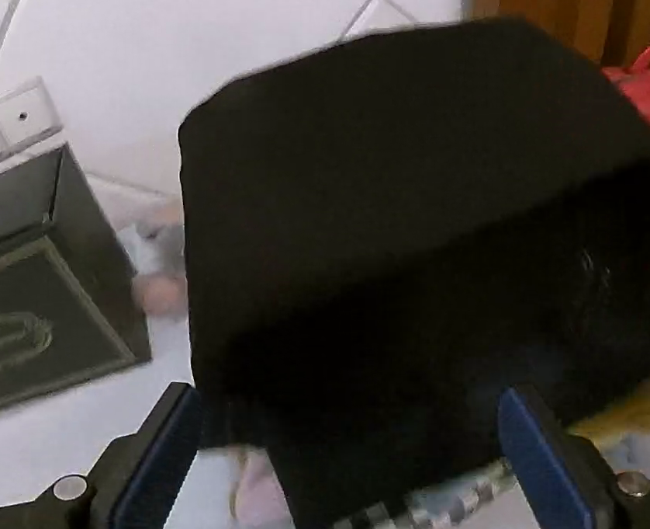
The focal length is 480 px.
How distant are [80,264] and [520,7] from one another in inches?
22.43

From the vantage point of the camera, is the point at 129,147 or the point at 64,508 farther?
the point at 129,147

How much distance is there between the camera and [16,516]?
0.064 meters

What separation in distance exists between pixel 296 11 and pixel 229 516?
1.737 feet

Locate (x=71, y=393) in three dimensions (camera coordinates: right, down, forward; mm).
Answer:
(-228, 114, 376)

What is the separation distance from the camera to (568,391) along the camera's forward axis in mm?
136

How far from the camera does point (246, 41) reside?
0.528 meters

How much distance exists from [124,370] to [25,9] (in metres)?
0.408

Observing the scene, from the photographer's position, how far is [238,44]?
1.730 feet

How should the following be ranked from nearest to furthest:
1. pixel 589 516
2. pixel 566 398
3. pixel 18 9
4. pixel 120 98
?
pixel 589 516 < pixel 566 398 < pixel 18 9 < pixel 120 98

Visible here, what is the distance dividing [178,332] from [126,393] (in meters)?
0.073

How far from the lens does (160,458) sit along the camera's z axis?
82 millimetres

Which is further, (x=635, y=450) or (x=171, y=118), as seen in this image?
(x=171, y=118)

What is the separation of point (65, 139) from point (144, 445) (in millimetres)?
553

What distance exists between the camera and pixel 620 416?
0.177 meters

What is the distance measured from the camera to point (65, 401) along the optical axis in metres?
0.371

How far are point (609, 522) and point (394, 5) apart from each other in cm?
60.9

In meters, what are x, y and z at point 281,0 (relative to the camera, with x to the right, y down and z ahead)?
(-0.055, -0.311, 0.505)

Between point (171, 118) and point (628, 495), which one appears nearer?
point (628, 495)

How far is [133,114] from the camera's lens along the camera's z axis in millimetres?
532

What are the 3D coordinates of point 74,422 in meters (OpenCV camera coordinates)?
(-0.218, 0.135, 0.359)

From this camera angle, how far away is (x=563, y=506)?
63 mm

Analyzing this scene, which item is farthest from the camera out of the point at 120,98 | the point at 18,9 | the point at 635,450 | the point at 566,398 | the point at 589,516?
the point at 120,98
